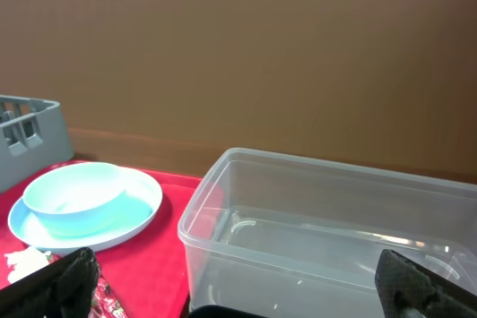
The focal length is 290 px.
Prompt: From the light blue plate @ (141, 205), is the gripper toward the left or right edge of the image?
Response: right

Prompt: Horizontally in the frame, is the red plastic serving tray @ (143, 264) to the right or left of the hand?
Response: left

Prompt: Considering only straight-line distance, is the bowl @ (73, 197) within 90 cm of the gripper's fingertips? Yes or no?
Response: yes

